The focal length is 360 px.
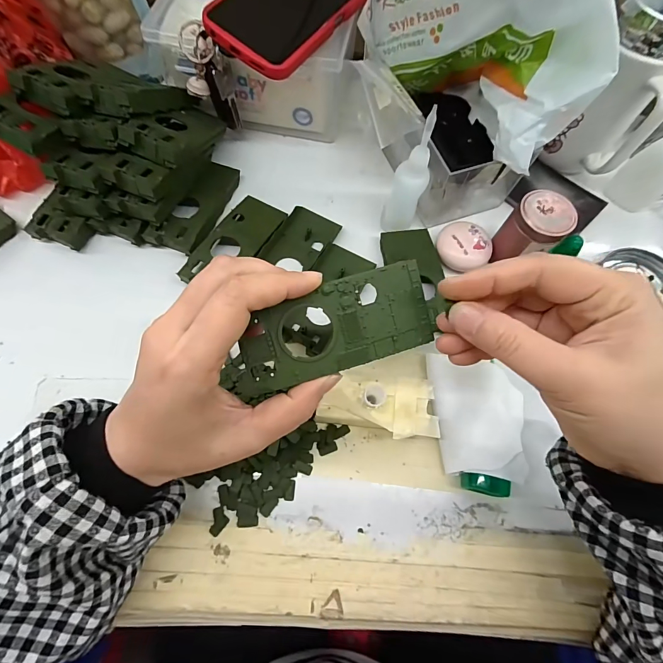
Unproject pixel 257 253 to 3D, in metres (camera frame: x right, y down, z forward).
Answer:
(-0.065, -0.068, 0.317)

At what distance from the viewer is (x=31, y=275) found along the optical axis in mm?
329

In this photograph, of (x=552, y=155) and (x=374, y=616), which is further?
(x=552, y=155)

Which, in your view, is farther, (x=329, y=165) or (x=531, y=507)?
(x=329, y=165)

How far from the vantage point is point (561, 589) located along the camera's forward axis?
245mm

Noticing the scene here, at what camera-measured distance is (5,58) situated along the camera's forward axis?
0.961 feet

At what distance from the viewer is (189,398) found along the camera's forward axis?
0.513ft

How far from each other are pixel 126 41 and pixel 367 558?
517 millimetres

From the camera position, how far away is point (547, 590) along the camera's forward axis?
0.802 feet

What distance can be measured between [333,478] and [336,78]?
1.161ft

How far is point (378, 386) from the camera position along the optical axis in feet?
0.854

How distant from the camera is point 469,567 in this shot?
0.817 ft

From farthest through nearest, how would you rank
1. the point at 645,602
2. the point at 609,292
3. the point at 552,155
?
the point at 552,155 > the point at 645,602 > the point at 609,292

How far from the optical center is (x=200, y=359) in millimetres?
153

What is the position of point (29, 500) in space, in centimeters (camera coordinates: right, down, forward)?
(-13.1, 7.3, 15.7)

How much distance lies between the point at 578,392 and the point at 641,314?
0.140 feet

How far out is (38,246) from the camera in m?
0.341

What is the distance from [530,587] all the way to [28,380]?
15.80 inches

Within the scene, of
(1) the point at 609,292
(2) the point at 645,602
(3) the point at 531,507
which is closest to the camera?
(1) the point at 609,292

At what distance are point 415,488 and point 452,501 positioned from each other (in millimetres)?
28

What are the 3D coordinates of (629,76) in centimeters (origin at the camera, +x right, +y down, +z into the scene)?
(24.4, -20.8, 29.4)

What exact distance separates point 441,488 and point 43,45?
483 millimetres

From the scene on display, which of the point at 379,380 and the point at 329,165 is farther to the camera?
the point at 329,165
